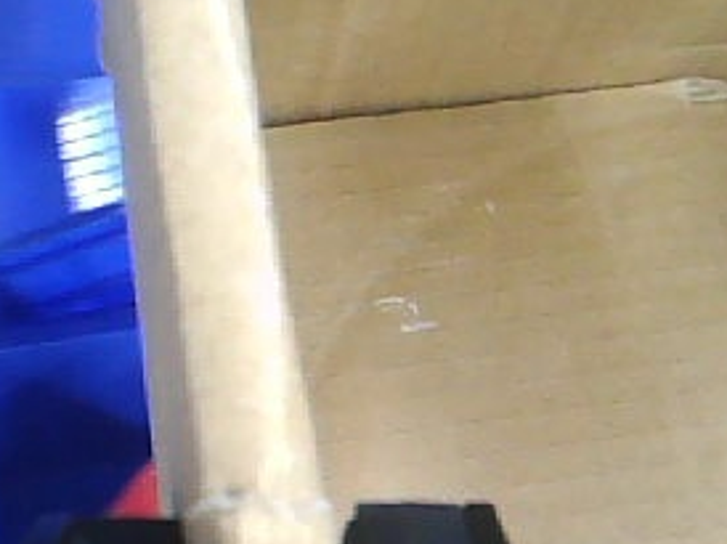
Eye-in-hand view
The carton at pixel (699, 433) appears at a camera distance of 13.1 inches.
In camera coordinates, point (216, 88) has a depth of 4.8 inches.
Out of point (346, 327) and point (401, 534), closest to the camera is point (401, 534).
Going straight from the carton at pixel (699, 433) to point (346, 327) covers 3.5 inches.
